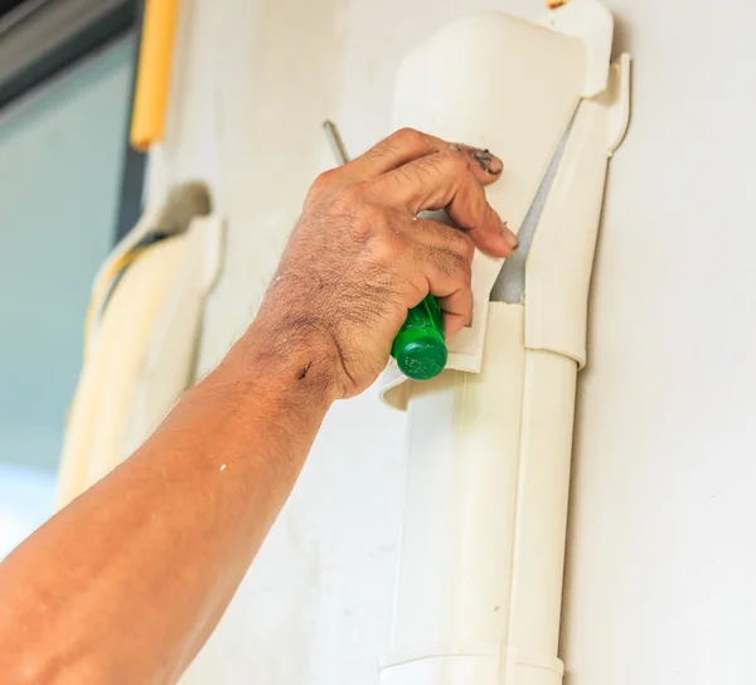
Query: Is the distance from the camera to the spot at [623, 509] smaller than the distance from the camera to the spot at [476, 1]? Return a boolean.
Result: true
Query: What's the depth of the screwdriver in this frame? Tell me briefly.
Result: Its depth is about 33.6 inches.
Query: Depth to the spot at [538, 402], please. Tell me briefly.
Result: About 34.6 inches.
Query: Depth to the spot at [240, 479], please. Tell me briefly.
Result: The camera is 31.1 inches from the spot at [240, 479].
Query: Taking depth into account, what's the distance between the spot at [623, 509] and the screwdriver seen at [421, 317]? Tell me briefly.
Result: It comes to 6.8 inches.
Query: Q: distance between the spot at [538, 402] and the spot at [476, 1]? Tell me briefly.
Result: Best guess: 14.7 inches.
